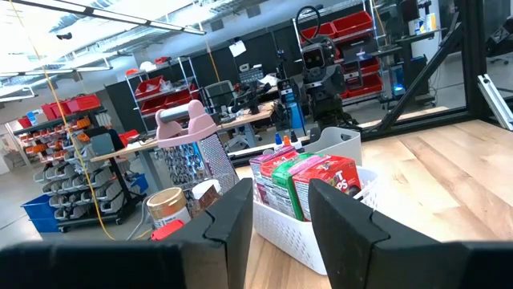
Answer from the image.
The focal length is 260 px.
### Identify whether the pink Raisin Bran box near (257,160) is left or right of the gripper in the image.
From what I can see, left.

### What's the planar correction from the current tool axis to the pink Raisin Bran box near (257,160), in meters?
In the gripper frame, pointing the fingers straight at the pink Raisin Bran box near (257,160) calls for a shift of 0.013 meters to the left and 0.110 meters down.

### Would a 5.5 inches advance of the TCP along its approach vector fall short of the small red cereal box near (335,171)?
yes

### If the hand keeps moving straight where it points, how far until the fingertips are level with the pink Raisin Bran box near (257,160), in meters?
The pink Raisin Bran box near (257,160) is 0.293 meters ahead.

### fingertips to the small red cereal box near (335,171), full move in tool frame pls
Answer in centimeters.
The TCP reaches the small red cereal box near (335,171) after a tool-frame translation of 8.1 centimeters to the right, 7.9 centimeters down and 18.7 centimeters forward.

